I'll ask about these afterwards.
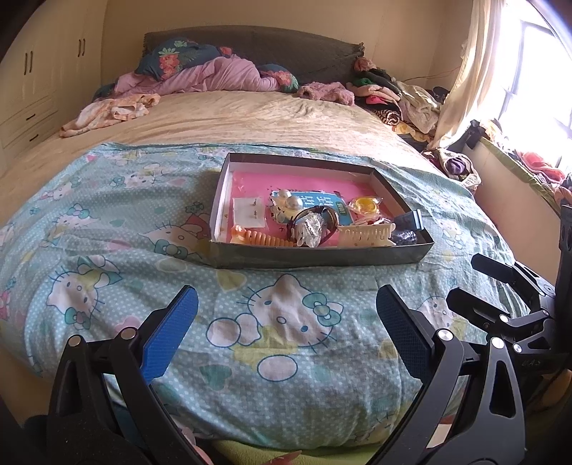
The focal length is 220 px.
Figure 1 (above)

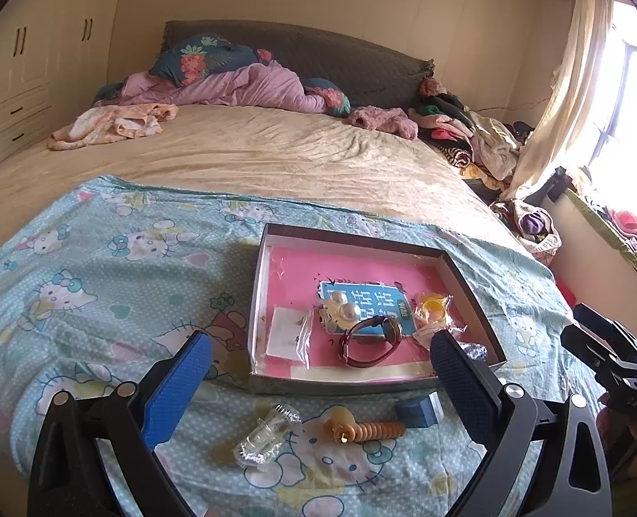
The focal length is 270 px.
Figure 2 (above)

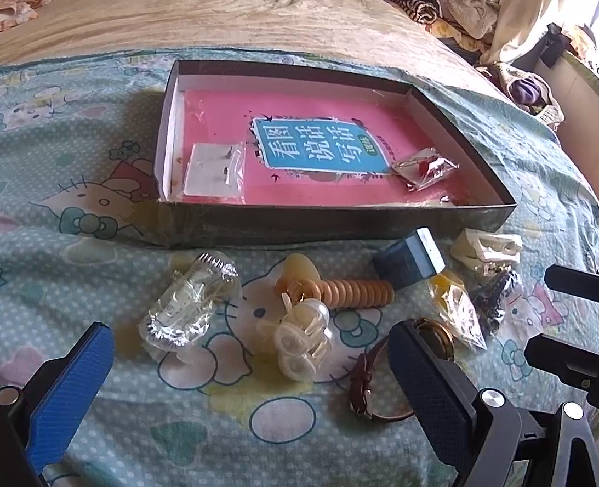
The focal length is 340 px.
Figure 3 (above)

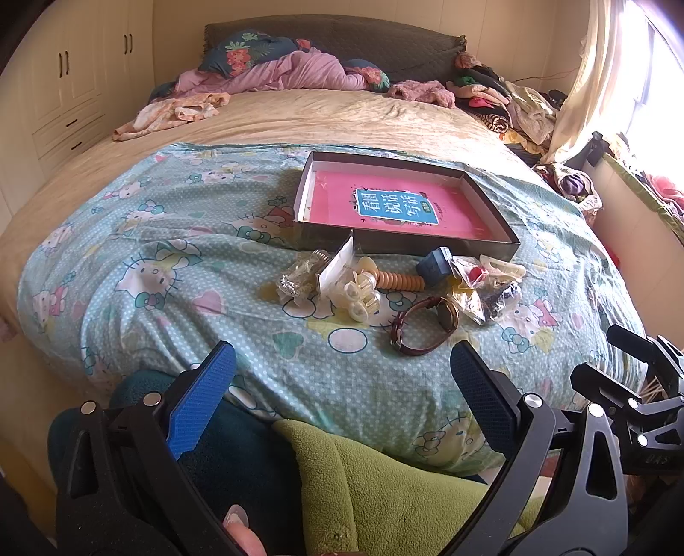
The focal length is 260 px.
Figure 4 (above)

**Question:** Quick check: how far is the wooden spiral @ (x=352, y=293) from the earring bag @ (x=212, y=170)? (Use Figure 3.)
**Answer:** About 13.1 centimetres

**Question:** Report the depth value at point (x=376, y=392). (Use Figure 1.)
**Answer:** About 15.6 centimetres

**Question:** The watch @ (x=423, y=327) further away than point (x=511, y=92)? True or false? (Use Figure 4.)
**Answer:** False

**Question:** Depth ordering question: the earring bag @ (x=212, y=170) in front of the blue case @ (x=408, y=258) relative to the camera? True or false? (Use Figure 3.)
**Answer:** False

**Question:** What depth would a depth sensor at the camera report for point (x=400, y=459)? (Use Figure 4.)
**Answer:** About 22.2 centimetres

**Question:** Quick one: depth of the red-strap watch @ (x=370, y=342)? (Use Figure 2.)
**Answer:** About 28.9 centimetres

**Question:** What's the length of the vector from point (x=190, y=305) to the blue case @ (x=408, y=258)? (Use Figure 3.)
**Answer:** About 13.4 centimetres

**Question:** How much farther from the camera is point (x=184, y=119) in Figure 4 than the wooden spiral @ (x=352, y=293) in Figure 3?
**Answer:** 53.6 centimetres

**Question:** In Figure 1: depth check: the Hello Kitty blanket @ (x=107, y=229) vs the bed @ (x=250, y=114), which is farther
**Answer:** The bed

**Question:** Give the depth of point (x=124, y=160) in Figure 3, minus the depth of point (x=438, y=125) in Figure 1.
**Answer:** -109.3 centimetres

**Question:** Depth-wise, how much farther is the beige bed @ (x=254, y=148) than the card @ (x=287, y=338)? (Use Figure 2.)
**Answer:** About 44.9 centimetres

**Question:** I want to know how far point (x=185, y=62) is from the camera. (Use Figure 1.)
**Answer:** About 97.9 centimetres

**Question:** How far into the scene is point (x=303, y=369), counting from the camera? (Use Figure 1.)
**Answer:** About 16.9 centimetres

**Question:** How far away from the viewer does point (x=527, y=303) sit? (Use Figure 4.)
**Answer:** About 28.4 centimetres

